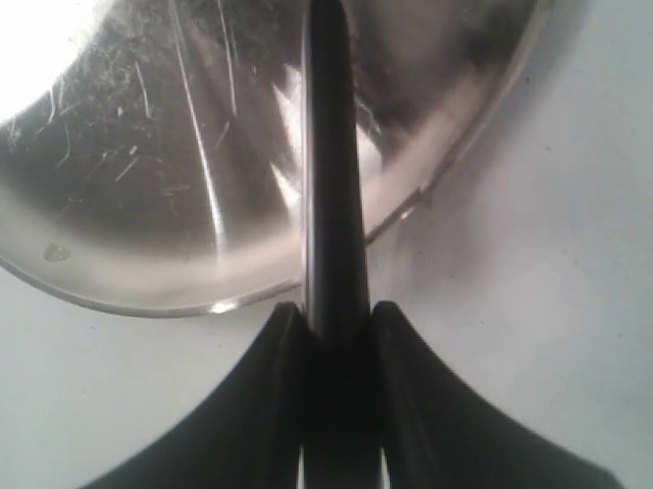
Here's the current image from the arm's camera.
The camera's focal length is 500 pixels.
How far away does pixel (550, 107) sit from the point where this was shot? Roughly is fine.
Approx. 14 centimeters.
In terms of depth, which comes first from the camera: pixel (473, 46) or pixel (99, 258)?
Pixel (473, 46).
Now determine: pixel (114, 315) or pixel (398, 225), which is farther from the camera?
Pixel (114, 315).
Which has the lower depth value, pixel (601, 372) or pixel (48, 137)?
Pixel (601, 372).
